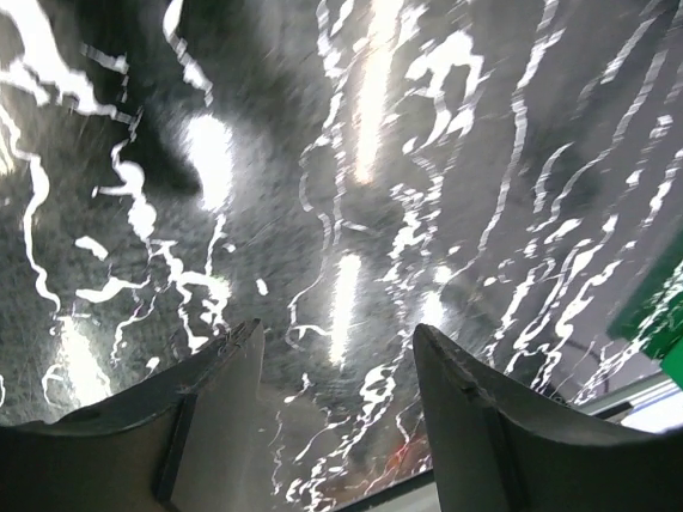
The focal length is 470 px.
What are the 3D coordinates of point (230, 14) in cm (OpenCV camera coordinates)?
(-3.1, -6.8, 13.2)

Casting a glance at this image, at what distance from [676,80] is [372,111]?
170mm

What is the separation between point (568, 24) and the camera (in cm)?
18.2

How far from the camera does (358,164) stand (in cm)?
18.3

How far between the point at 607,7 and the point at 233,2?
14.8 centimetres

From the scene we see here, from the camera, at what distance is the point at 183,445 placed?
75 millimetres

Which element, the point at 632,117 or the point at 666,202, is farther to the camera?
the point at 666,202

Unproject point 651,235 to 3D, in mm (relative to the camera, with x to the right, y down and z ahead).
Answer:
(221, -15, 328)

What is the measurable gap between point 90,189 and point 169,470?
0.107m

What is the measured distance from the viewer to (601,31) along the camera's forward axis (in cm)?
19.1

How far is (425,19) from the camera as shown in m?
0.157

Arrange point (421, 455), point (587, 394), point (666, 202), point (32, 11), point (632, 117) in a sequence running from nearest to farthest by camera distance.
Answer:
point (32, 11)
point (632, 117)
point (666, 202)
point (421, 455)
point (587, 394)

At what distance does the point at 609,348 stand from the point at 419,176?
0.355 m

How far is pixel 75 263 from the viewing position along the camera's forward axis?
0.161m

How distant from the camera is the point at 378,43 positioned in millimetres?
156

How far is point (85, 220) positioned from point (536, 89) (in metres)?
0.182

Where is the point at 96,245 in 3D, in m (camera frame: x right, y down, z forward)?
(-0.084, -0.003, 0.160)

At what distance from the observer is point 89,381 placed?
0.197 m

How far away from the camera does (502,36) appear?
0.569 ft

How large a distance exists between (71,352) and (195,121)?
4.23 inches

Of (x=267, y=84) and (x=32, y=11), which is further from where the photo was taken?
(x=267, y=84)

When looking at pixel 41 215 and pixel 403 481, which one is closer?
pixel 41 215

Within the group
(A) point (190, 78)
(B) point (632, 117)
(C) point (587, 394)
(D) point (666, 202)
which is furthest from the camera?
(C) point (587, 394)
